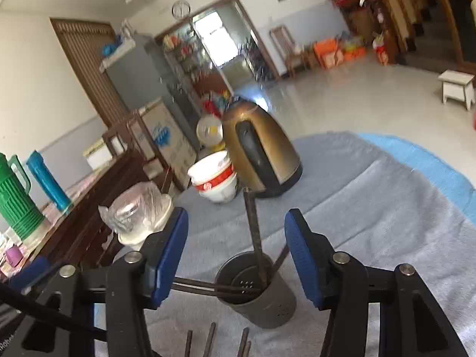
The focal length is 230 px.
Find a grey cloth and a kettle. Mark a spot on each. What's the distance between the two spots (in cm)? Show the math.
Grey cloth: pixel (377, 209), depth ≈ 33.5 cm
Kettle: pixel (266, 161), depth ≈ 43.2 cm
Gap in the image plane ≈ 20.3 cm
Depth gap = 43.2 - 33.5 = 9.7 cm
Straight-line distance = sqrt(gap in the image plane^2 + depth gap^2) = sqrt(20.3^2 + 9.7^2) = 22.5 cm
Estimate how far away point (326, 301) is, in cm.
6.2
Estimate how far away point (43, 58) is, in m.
1.649
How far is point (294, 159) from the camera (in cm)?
53.2
